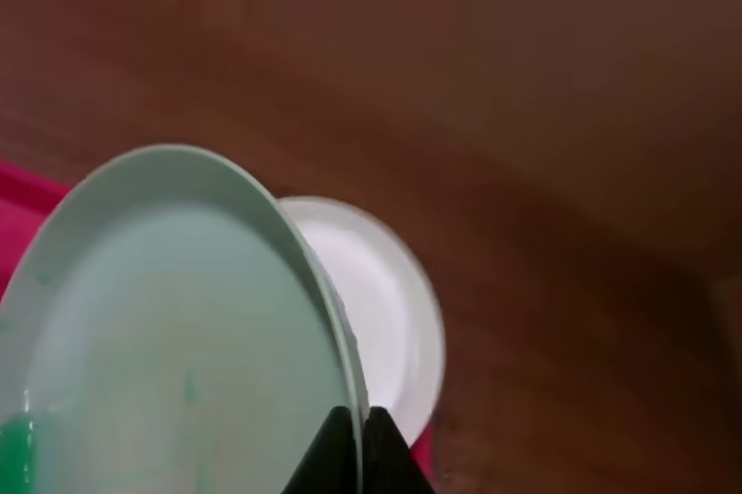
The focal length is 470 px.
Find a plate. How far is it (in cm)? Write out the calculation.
Position in the image: (380, 280)
Endpoints: (336, 201), (431, 414)
Size in pixels = √((431 - 336)² + (414 - 201)²) = 233 px
Real size ≈ 16.0 cm
Distance from the camera = focal length · real size / size in pixels = 470 · 16.0 / 233 = 32.3 cm
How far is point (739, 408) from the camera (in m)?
0.644
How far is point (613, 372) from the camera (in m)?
0.514
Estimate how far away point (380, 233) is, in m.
0.346
